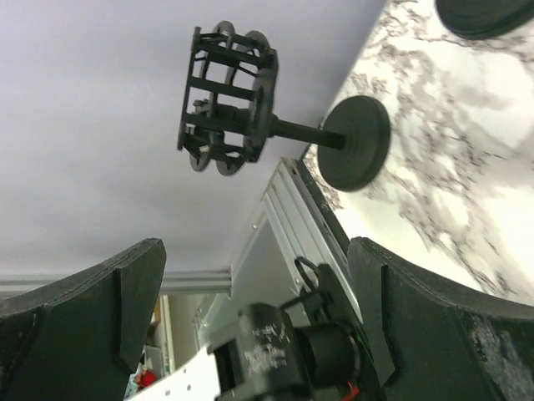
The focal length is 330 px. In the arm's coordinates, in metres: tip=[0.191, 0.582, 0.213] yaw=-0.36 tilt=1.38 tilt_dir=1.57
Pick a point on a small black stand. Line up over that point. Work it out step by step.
Small black stand: pixel (353, 139)
Spot straight below the gripper: (493, 264)
Offset right in the image ≈ -0.106 m
Offset up in the image ≈ 0.144 m
Image right, in the arm's axes = (cos(yaw), sin(yaw)) = (cos(-0.36), sin(-0.36)) = (0.936, -0.352)
Image up, in the arm's axes = (-sin(yaw), cos(yaw)) = (0.352, 0.936)
Move = offset right × image right + offset up × image up = -0.106 × (0.936, -0.352) + 0.144 × (0.352, 0.936) = (-0.049, 0.172) m
Target = tip + move = (0.191, 0.582) + (-0.049, 0.172) = (0.142, 0.754) m
Distance to move = √((-0.049)² + 0.172²) = 0.179 m
Lined up already (within 0.02 m)? 0.179 ≥ 0.02, so no
